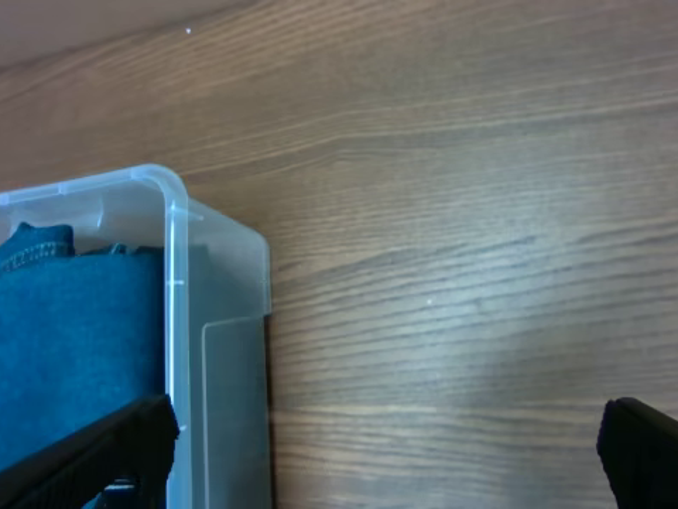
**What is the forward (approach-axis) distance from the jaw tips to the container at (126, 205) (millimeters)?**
222 millimeters

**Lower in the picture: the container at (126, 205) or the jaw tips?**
the jaw tips

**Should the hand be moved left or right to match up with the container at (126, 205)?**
left

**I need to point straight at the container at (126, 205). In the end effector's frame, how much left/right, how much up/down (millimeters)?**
left 179 millimeters and down 28 millimeters

